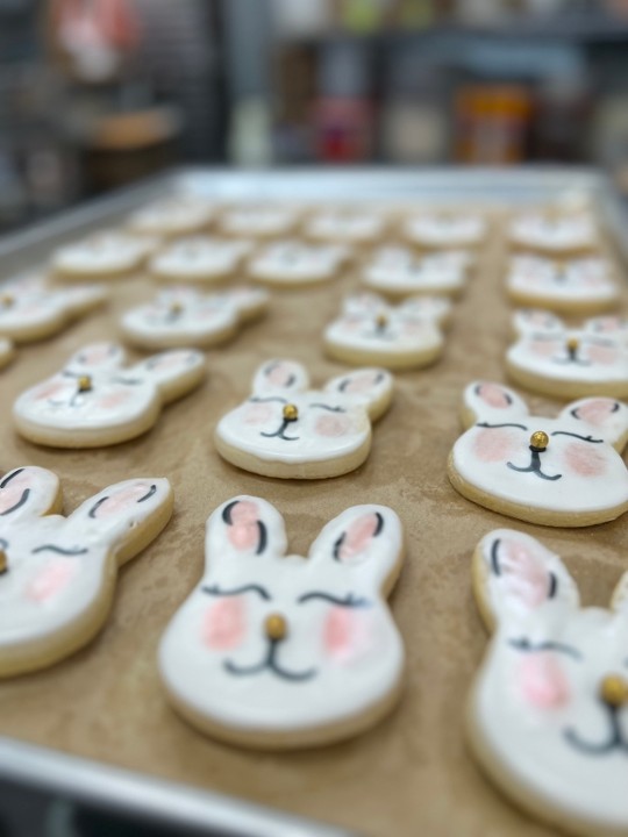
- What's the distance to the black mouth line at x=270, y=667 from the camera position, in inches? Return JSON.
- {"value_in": 11.3}
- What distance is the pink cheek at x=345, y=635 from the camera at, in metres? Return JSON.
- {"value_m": 0.295}
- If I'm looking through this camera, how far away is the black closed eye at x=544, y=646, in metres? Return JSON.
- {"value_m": 0.290}
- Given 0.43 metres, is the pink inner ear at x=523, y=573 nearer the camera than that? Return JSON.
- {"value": true}
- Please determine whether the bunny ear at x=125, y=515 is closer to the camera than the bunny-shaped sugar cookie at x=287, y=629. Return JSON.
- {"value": false}
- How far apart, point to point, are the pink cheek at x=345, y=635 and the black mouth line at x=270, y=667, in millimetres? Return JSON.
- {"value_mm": 23}
